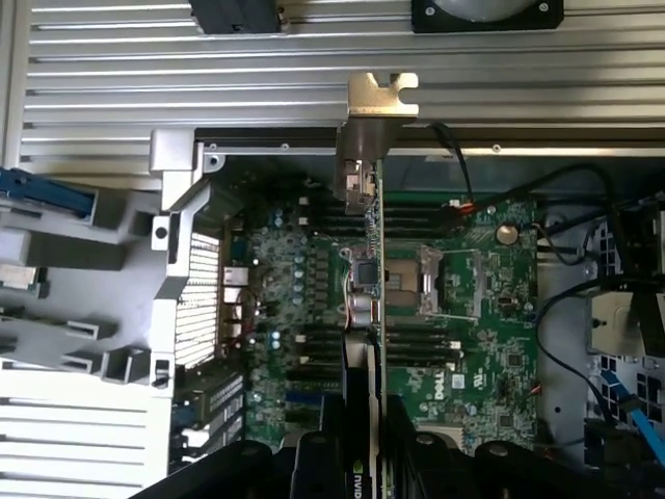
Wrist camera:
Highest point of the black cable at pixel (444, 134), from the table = 17.6cm.
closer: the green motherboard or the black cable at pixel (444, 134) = The black cable.
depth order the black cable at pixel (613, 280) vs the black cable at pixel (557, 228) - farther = The black cable at pixel (557, 228).
